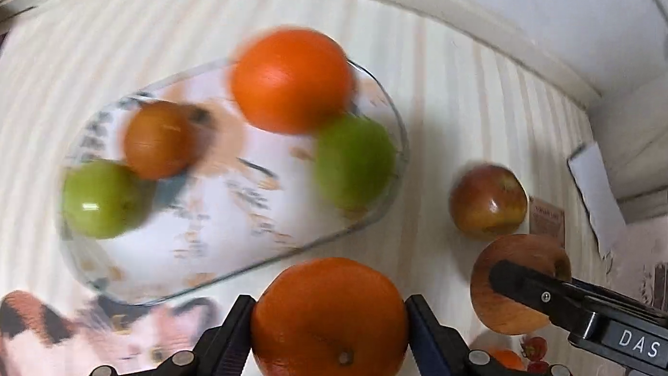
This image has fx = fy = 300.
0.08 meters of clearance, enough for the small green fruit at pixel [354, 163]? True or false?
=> True.
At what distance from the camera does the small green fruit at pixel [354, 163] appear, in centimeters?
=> 17.1 centimeters.
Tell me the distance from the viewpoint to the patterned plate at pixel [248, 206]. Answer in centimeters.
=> 20.5 centimeters.
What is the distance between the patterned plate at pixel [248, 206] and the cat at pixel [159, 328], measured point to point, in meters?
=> 0.115 meters.
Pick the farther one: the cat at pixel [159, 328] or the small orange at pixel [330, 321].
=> The cat.
